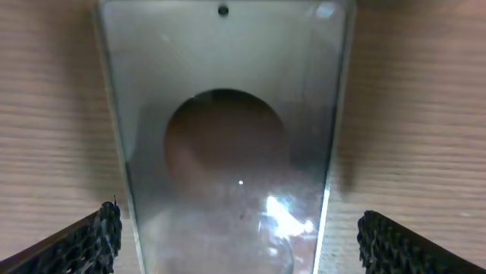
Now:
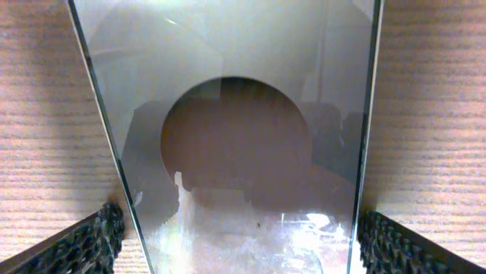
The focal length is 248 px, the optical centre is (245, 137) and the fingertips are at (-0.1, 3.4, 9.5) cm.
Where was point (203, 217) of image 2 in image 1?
[193, 209]
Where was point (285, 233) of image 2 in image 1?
[263, 224]
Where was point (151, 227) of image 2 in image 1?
[148, 216]
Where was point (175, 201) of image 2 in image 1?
[172, 192]
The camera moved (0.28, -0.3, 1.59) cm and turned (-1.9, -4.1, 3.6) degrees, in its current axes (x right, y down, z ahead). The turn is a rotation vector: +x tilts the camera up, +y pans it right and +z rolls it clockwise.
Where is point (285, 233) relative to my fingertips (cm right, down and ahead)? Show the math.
Same point in image 1: (263, 224)
Lens distortion: small
With the camera's turn undone = (263, 224) rotated by (1.9, 4.1, -3.6) degrees = (286, 214)
Shift in y = 214 − 233 = -19 px
Pixels from centre = 214 − 137 = 77 px
Depth = (focal length × move down − pixels from centre × move ahead) / shift = (248 × (-0.3) − 77 × 1.59) / (-19) = (-74.4 − 122.43) / (-19) = -196.83 / (-19) = 10.4 cm
Right of the camera = (x − centre x) × depth / focal length = (285 − 245) × 10.4 / 248 = 1.7 cm
Down from the camera = (y − centre y) × depth / focal length = (233 − 137) × 10.4 / 248 = 4.0 cm
From the fingertips = (right, down, depth) − fingertips = (1.7, 4.0, 10.4) − (-0.1, 3.4, 9.5) = (1.8, 0.6, 0.9) cm
Between the fingers? yes
